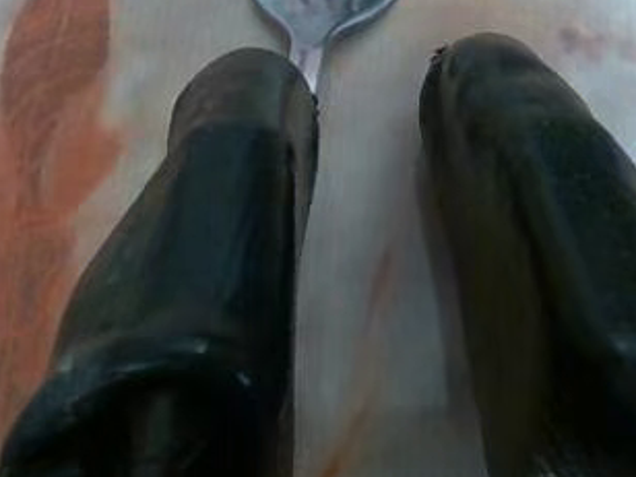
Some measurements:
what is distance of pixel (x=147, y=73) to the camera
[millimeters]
Approximately 118mm.

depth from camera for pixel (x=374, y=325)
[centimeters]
Approximately 9.9cm.

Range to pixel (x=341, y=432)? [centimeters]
Approximately 9.5cm.

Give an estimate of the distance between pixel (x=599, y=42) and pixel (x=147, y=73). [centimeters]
Approximately 6.5cm.

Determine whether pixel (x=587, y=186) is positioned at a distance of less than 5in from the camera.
Yep.

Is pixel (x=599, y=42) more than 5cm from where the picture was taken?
Yep.

